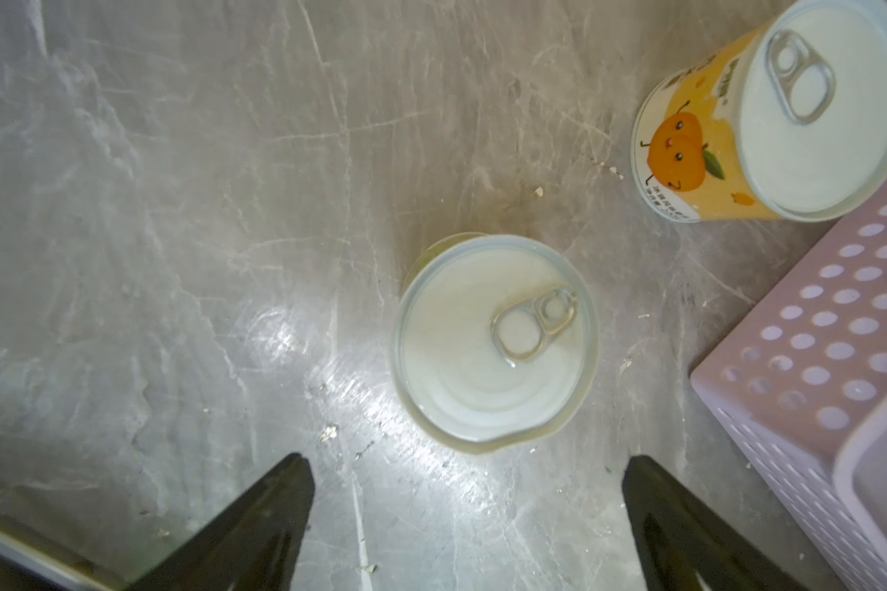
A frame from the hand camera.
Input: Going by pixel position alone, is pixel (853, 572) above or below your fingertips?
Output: below
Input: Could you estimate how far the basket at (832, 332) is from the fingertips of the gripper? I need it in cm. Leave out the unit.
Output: 18.1
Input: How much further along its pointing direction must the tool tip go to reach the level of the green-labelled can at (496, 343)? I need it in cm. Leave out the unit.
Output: 3.3
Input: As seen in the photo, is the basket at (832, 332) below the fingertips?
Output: no
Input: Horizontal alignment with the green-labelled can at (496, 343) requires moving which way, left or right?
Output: right
